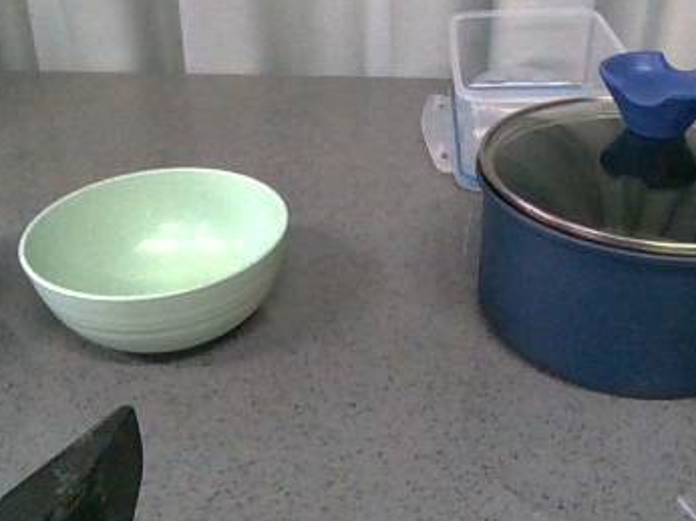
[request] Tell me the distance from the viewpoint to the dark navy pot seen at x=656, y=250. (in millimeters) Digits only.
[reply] 321
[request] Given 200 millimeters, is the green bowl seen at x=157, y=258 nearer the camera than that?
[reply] No.
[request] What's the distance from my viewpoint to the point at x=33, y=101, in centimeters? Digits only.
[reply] 74
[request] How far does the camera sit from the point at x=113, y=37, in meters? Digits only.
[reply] 0.78
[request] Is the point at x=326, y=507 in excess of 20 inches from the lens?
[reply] No.
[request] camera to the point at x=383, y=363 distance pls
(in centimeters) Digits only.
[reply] 40
